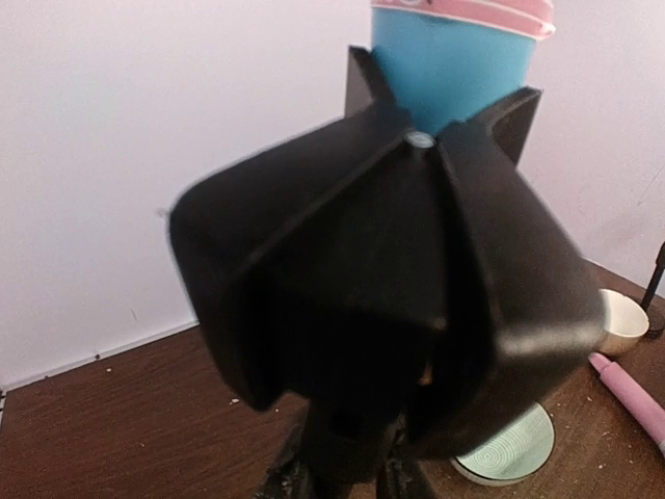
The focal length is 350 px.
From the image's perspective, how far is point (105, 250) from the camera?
423 millimetres

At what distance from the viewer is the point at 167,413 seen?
14.35 inches

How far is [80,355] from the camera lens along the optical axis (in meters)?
0.442

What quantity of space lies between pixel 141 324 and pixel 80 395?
0.154 meters

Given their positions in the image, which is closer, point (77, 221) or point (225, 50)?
point (77, 221)

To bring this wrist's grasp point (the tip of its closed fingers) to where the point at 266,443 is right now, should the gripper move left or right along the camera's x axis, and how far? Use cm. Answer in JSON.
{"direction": "left", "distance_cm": 8.2}

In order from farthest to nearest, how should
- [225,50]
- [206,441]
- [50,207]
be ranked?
[225,50]
[50,207]
[206,441]

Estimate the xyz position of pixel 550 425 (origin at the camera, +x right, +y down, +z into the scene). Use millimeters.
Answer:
(198, 157, 267)

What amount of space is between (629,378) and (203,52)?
2.351ft

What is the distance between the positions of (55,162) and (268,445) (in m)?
0.443

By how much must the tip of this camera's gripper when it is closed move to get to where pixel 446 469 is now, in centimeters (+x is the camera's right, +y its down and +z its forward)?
(10.4, 15.6, 20.4)

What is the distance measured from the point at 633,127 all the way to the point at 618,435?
23.98 inches

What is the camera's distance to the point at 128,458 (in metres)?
0.301

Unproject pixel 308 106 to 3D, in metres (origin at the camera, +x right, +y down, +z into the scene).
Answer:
(-0.053, -0.247, 0.525)

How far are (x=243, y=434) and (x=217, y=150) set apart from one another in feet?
1.251

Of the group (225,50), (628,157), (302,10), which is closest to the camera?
(225,50)

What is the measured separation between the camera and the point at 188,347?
0.470 metres

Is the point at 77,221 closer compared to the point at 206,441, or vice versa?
the point at 206,441

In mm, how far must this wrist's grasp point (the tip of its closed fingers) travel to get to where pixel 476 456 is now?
270

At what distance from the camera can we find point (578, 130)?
2.090ft

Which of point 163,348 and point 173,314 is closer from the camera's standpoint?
point 163,348

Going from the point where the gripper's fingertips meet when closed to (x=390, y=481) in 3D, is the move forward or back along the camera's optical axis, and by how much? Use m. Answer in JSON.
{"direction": "back", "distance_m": 0.027}

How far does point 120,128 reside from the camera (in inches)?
14.99

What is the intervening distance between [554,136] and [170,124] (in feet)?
2.628

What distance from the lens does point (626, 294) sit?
20.65 inches

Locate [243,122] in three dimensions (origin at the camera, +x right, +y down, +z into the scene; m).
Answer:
(-0.144, -0.204, 0.477)

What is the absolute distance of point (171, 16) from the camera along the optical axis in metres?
0.358
